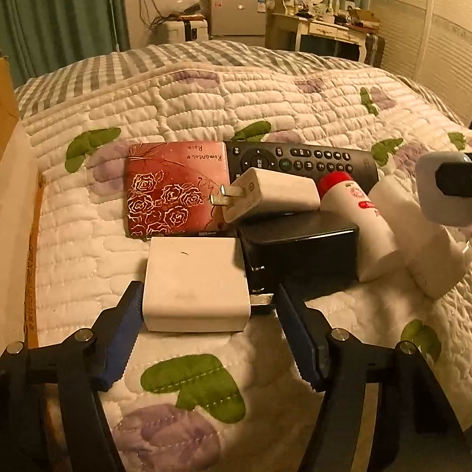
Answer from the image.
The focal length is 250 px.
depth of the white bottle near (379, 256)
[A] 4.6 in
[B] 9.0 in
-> A
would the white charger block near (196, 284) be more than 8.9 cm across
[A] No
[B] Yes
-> A
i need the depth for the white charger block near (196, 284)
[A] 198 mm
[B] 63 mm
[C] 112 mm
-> C
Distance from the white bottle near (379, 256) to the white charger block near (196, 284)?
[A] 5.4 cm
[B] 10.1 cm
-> B
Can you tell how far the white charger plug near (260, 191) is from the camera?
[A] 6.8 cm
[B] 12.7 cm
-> B
